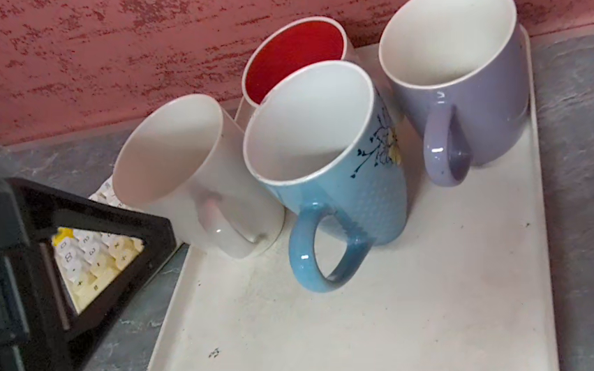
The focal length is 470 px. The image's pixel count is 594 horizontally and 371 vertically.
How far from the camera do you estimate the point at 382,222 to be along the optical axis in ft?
0.945

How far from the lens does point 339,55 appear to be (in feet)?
1.136

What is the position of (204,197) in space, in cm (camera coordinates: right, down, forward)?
(-5.2, 0.6, 30.1)

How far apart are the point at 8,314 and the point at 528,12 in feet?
1.230

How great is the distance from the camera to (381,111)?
25.2 centimetres

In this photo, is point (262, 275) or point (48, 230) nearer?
point (48, 230)

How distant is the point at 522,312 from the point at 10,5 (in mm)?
523

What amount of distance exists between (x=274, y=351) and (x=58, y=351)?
17.2 cm

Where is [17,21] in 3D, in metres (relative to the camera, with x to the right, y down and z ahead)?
(-0.268, -0.153, 0.525)

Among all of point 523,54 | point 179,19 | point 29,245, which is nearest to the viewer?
point 29,245

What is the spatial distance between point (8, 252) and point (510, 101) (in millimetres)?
251

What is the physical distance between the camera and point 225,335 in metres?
0.352

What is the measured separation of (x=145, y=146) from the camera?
0.348 metres

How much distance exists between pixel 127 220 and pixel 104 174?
0.358 meters

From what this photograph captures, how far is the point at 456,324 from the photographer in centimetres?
26.7

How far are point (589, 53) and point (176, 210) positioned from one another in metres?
0.304

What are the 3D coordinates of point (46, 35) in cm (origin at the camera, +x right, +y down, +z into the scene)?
(-24.5, -14.3, 53.1)

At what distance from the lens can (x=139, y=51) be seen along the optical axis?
514 millimetres

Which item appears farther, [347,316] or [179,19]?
[179,19]

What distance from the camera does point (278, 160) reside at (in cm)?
28.9

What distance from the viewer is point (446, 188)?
31.5 cm

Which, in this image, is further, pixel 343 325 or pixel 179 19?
pixel 179 19

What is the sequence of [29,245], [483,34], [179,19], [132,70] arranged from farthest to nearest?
[132,70], [179,19], [483,34], [29,245]
